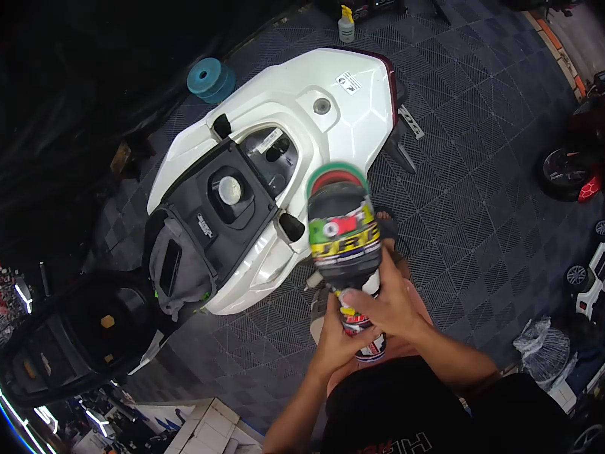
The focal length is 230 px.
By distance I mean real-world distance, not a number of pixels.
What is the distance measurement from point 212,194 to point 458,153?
119.1 cm

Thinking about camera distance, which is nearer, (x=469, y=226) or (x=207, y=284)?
(x=207, y=284)

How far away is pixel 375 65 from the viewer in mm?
243

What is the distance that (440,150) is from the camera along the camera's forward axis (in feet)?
3.301

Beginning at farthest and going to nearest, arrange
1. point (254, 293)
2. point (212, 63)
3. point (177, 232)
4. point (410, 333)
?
point (212, 63), point (177, 232), point (254, 293), point (410, 333)

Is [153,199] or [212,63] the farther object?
[212,63]

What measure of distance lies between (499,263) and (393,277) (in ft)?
4.317

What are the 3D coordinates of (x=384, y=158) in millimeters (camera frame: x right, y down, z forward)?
(403, -335, 1056)

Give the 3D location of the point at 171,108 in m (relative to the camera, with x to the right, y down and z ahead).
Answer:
(-0.815, -0.725, 1.134)

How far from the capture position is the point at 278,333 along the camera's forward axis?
1.324m

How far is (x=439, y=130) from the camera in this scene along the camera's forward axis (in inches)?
38.92

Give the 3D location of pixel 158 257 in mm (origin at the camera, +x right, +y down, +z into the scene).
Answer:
(-476, 101, 659)

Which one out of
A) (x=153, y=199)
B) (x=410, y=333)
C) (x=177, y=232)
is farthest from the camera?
(x=177, y=232)

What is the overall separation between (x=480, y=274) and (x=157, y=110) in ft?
7.137

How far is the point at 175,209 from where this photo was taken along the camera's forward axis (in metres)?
0.495

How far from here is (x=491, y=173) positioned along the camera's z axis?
95.6cm

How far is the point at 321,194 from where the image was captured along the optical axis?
23.9 cm

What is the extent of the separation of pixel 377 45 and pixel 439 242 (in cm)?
114.3

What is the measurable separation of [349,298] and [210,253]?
1.143ft

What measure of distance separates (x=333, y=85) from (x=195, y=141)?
0.933 ft

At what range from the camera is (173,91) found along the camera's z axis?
1.055 meters

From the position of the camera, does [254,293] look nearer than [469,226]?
Yes

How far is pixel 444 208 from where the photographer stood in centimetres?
106.0
